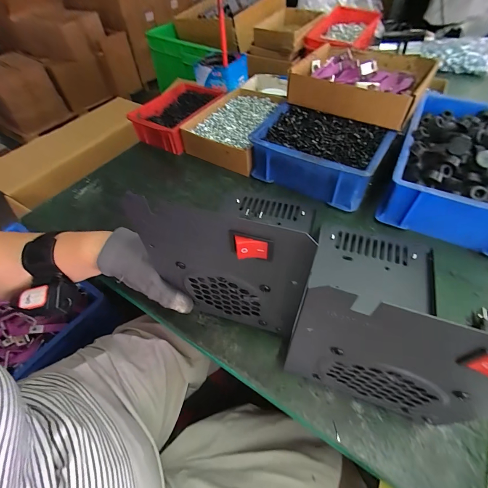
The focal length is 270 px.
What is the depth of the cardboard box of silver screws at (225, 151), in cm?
58.6
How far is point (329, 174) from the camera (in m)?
0.434
